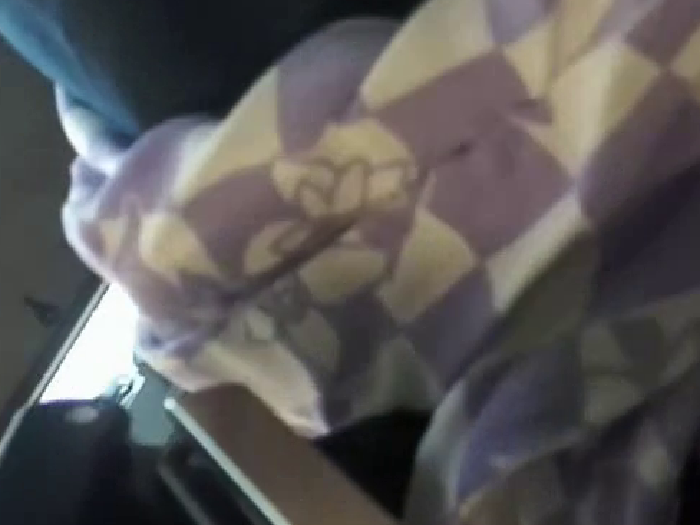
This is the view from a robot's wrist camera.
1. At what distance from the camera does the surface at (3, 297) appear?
It's roughly 429.6 cm from the lens.
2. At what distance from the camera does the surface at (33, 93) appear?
It's roughly 434.4 cm from the lens.
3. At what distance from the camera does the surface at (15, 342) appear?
It's roughly 430.8 cm from the lens.
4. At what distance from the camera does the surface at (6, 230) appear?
It's roughly 430.2 cm from the lens.
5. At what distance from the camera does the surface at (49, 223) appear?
It's roughly 436.1 cm from the lens.
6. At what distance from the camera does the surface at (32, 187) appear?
It's roughly 433.9 cm from the lens.
